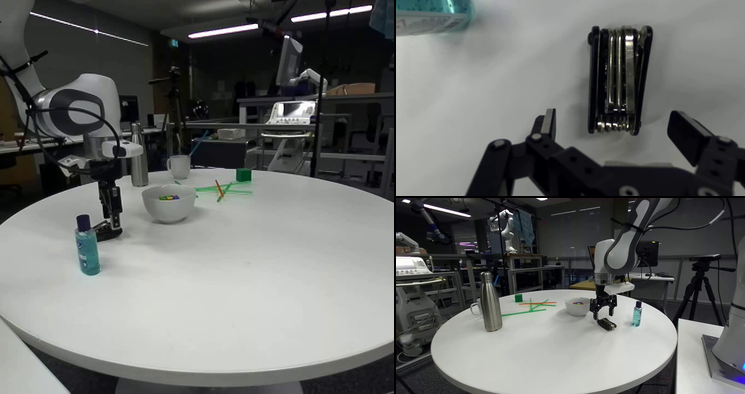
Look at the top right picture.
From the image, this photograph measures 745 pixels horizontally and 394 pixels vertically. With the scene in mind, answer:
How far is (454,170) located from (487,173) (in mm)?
171

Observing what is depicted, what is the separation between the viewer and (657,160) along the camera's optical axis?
0.210 metres

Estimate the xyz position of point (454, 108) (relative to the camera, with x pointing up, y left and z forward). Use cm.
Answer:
(-1.0, 11.3, 19.8)

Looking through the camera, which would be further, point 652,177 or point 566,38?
point 566,38

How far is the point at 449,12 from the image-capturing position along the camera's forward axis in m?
0.138

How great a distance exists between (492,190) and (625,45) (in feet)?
0.403

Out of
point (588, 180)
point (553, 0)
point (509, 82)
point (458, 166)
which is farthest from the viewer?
point (458, 166)

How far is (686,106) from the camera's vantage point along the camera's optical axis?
18.9 cm

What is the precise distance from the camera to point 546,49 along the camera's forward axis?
17.6 cm

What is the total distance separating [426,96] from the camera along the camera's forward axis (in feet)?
0.641

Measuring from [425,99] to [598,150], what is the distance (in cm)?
17.7

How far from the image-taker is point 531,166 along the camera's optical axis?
0.113 meters

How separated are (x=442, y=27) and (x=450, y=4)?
1.8 centimetres

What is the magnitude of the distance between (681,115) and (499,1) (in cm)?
16.3

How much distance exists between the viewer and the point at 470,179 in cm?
22.7

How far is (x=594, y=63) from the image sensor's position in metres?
0.155

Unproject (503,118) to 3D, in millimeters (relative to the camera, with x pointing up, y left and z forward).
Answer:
(-20, 65, 200)

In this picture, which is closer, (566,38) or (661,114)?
(566,38)

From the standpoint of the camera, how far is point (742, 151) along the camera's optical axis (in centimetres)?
11.0

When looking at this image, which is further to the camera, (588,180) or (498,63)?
(498,63)

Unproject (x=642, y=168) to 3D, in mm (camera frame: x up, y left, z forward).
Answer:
(-31, -31, 90)

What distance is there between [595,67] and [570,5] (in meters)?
0.055

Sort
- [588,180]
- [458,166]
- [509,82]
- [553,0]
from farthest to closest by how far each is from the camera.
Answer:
[458,166] > [509,82] > [553,0] > [588,180]
